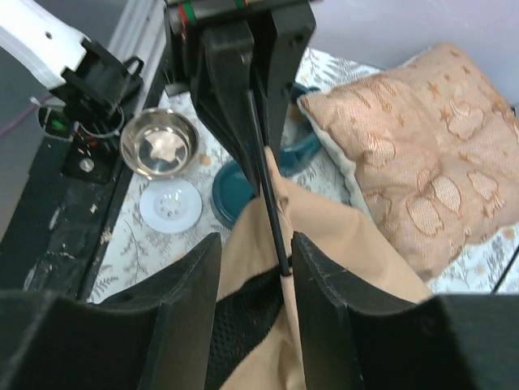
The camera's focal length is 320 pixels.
Only counting the approach direction, the white disc located at (170, 205) is forward of the fingertip plane by 220 mm.
Measured from the fingertips, the thin black rod located at (260, 156) is 65 mm away.
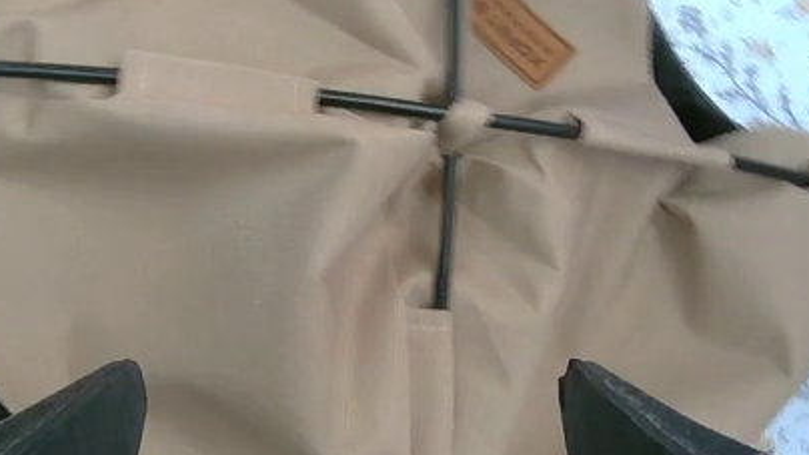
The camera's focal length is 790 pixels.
Only counting the approach direction, the tan fabric located at (191, 223) is forward of the fingertip plane by 120 mm.
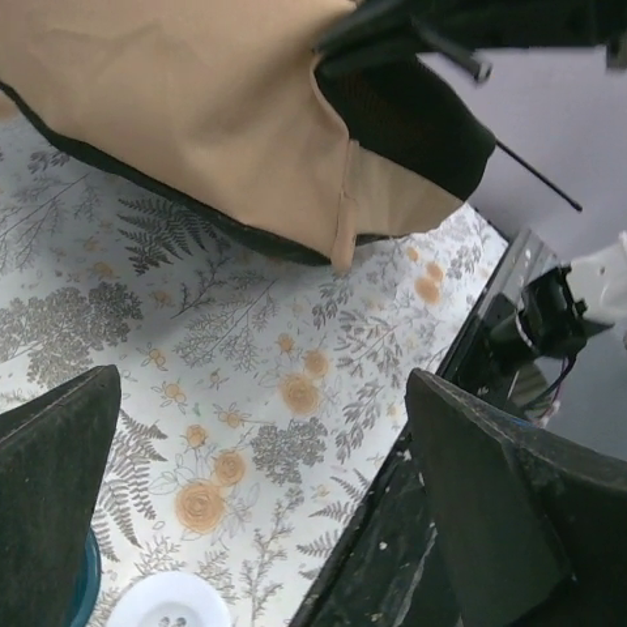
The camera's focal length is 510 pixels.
Only counting the approach direction, the tan fabric located at (195, 92) is forward of the fingertip plane by 191 mm.
